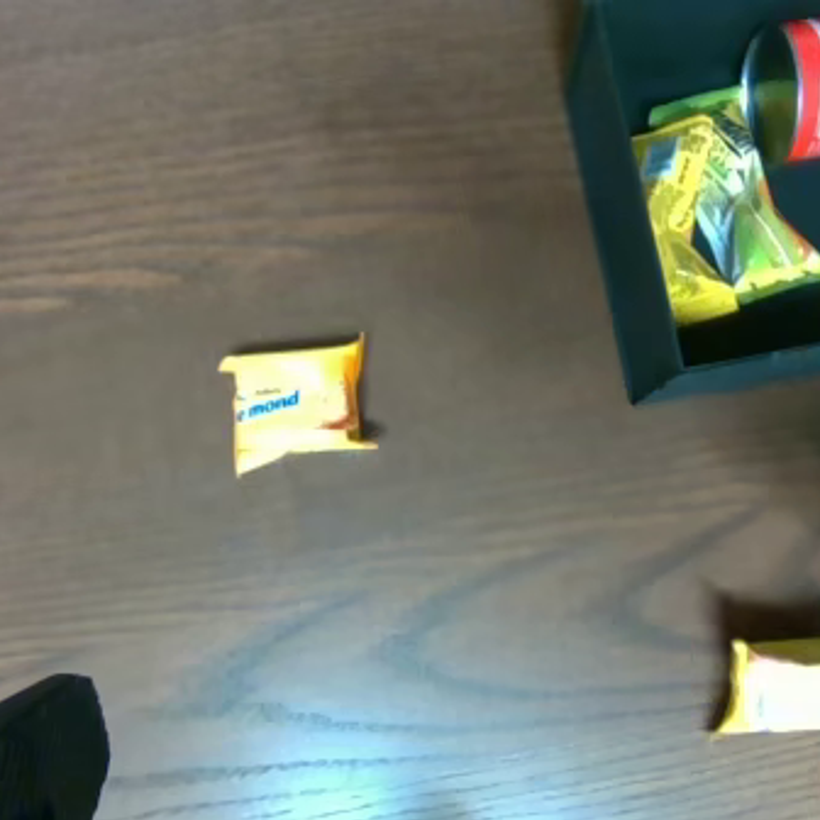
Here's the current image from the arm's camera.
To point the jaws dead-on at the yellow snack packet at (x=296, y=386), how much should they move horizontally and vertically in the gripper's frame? left by 8.2 cm, down by 7.7 cm
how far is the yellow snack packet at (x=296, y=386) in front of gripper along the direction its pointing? approximately 29.3 cm
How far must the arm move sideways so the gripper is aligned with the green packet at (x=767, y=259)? right by 15.1 cm
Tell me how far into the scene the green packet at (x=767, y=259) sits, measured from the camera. approximately 39.2 cm
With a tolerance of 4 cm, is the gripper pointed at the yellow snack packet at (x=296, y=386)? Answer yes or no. no
